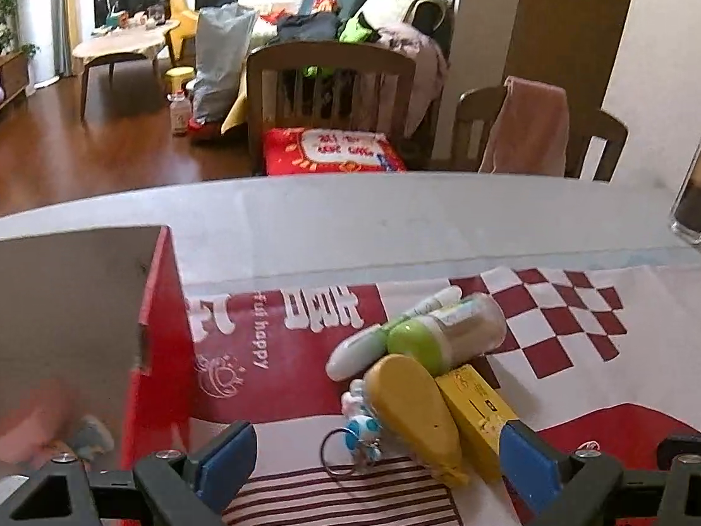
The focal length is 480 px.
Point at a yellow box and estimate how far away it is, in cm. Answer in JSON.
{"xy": [480, 413], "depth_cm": 28.1}
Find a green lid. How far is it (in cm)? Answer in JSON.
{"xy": [409, 339], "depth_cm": 30.9}
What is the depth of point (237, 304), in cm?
37.0
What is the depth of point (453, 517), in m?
0.259
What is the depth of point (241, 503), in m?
0.250
